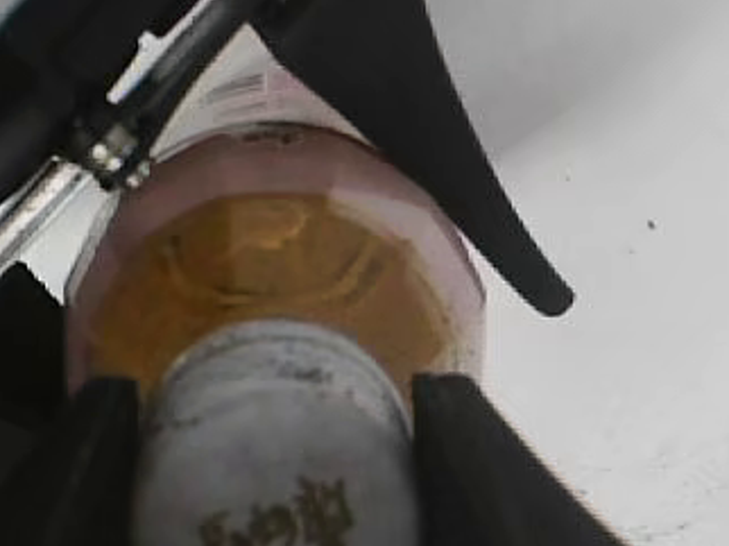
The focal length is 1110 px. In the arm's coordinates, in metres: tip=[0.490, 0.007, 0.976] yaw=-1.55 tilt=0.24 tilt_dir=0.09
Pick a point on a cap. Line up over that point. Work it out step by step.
Cap: at (279, 517)
Spot straight below the gripper: (280, 463)
Error right in the image ≈ 0.000 m
Error up in the image ≈ 0.002 m
Image right, in the arm's axes = (cos(yaw), sin(yaw)) = (cos(-1.55), sin(-1.55)) = (0.021, -1.000)
Image up, in the arm's axes = (-sin(yaw), cos(yaw)) = (1.000, 0.021)
Move = error right · image right + error up · image up = 0.000 · (0.021, -1.000) + 0.002 · (1.000, 0.021) = (0.002, 0.000) m
New position = tip + move = (0.490, 0.007) + (0.002, 0.000) = (0.492, 0.007) m
Distance to move = √(0.002² + 0.000²) = 0.002 m
Lined up before the move (within 0.02 m)? 0.002 < 0.02, so yes
